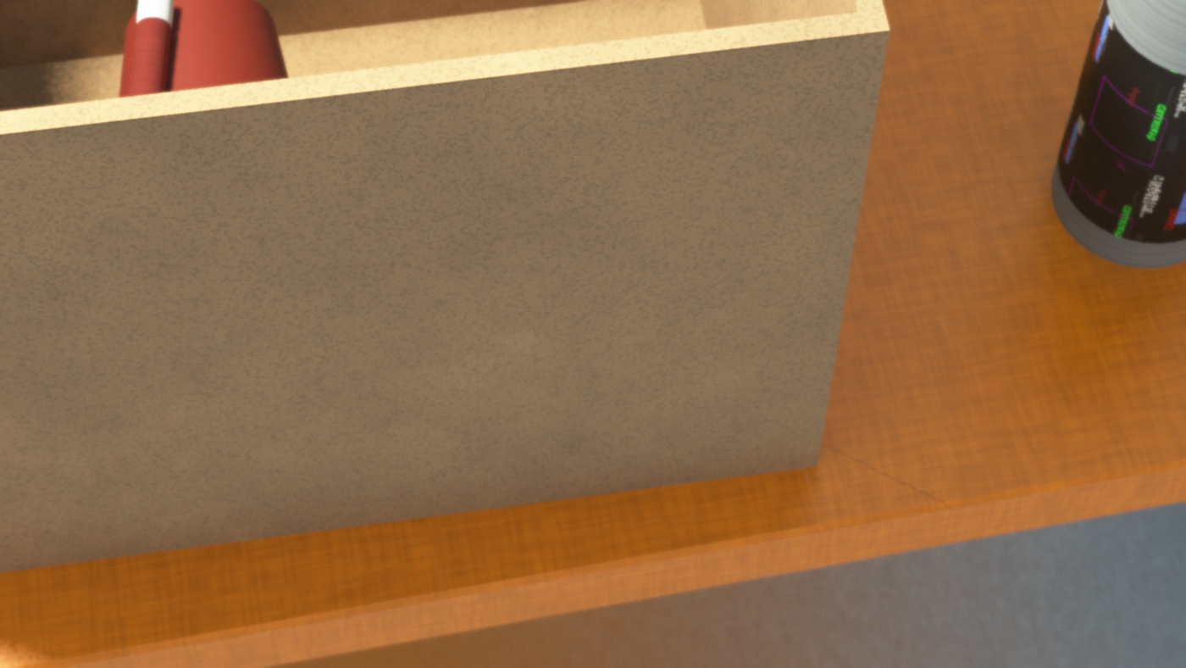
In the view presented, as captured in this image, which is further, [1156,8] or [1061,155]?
[1061,155]

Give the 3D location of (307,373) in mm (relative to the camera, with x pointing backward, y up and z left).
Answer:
(-649, -11, 79)

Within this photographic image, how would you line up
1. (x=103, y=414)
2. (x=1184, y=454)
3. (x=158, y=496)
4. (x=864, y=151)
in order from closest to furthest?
(x=864, y=151) < (x=103, y=414) < (x=158, y=496) < (x=1184, y=454)

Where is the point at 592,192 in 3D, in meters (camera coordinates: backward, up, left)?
(-0.593, 0.036, 0.000)

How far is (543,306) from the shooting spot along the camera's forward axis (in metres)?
0.64

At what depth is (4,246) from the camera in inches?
22.71

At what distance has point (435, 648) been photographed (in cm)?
141.0

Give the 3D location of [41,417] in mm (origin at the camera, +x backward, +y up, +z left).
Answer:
(-649, -23, 152)

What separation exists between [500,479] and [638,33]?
0.19 meters

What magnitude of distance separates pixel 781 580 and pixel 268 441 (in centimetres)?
79.1

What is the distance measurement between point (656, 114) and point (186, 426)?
180 mm

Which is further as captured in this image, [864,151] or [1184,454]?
[1184,454]

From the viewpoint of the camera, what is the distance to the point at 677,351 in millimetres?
668

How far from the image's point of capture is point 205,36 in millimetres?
748

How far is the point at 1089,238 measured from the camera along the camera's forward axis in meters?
0.78

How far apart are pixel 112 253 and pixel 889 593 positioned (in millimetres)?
910

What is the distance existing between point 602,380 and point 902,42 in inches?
8.64

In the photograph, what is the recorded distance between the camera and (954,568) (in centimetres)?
143.6

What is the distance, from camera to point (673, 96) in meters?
0.56

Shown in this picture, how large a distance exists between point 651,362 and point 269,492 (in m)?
0.12

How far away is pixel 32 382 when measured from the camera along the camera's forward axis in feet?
2.08

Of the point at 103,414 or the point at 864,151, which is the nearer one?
the point at 864,151

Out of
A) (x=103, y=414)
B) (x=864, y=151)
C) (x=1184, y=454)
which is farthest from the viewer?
(x=1184, y=454)
